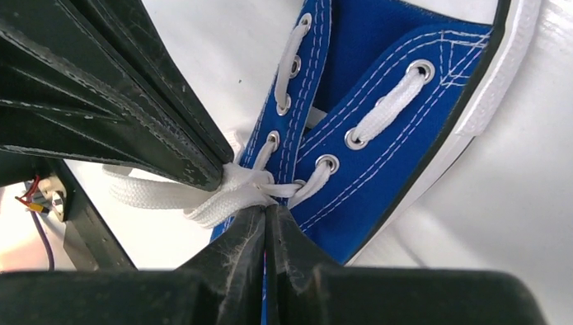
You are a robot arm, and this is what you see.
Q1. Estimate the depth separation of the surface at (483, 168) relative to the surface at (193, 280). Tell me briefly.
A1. Looks like 11.9 centimeters.

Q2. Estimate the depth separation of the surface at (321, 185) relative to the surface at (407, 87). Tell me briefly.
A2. Looks like 2.0 centimeters.

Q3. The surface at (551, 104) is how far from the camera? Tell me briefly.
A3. Its depth is about 13.9 centimeters.

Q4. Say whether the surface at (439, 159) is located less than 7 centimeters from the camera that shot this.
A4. no

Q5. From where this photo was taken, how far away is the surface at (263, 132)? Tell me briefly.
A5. Approximately 16.2 centimeters.

